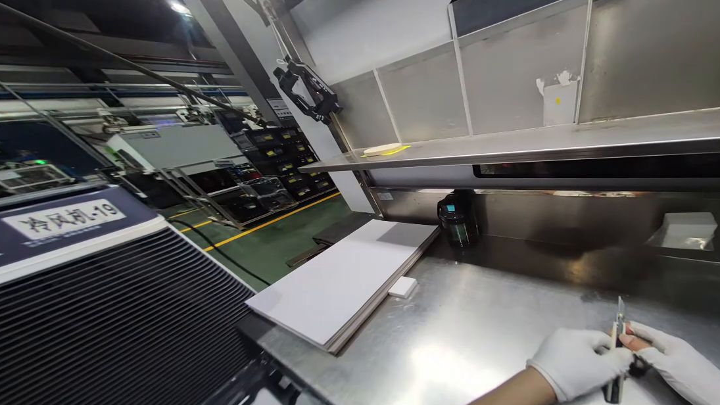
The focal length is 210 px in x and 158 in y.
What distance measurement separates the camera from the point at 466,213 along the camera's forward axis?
0.564 meters

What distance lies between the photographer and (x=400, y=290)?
0.532 m

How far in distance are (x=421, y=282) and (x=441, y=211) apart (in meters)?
0.260

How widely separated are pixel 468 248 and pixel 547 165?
2.081 ft

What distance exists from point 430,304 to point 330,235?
5.660ft

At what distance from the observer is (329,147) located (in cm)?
85.3

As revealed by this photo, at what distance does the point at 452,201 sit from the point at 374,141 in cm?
33.8

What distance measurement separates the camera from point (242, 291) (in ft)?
2.408

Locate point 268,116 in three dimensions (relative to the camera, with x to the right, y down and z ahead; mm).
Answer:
(-1442, -1957, 4524)

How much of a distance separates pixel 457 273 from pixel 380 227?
0.392m

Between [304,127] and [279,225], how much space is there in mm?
3506

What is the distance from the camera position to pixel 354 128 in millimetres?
711

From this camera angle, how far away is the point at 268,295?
706 mm

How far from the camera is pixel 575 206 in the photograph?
410 millimetres

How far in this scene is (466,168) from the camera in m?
0.572

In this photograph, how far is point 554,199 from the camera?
1.464 feet

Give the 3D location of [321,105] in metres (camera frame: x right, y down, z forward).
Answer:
(-0.102, -0.375, 0.713)

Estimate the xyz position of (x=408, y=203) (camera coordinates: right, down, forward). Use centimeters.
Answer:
(17.3, 0.3, 78.7)
